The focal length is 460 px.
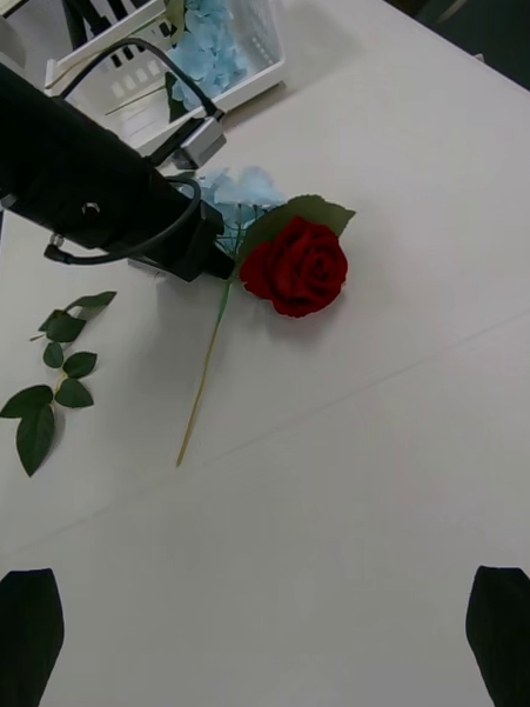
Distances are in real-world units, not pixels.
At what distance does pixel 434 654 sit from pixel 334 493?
0.12 meters

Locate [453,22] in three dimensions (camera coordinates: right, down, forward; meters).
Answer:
(0.753, -1.324, 1.853)

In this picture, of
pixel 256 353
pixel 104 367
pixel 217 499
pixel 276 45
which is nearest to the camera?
pixel 217 499

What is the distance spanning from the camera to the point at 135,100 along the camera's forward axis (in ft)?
2.72

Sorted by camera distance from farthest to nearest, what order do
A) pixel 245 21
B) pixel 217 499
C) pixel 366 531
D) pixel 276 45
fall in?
pixel 245 21 → pixel 276 45 → pixel 217 499 → pixel 366 531

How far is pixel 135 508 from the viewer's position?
15.99 inches

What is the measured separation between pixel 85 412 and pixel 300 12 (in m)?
0.75

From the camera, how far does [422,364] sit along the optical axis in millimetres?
376

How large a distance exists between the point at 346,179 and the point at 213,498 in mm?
372

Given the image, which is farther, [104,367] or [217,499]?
[104,367]

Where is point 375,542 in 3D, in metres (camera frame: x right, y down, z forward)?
(0.077, 0.132, 0.322)

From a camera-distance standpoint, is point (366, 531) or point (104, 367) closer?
point (366, 531)

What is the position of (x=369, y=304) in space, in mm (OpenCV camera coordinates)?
(95, -45, 425)

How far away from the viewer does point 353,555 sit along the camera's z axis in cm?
32.2

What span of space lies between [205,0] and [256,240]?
472 millimetres

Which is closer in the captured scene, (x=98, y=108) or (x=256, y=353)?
(x=256, y=353)

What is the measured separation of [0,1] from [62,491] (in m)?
1.90

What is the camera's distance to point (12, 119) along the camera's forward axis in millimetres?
276

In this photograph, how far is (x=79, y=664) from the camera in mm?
354

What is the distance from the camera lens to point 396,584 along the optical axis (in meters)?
0.30

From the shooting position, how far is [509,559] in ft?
0.95

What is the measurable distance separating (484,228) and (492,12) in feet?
6.38

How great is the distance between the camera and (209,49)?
66.9cm
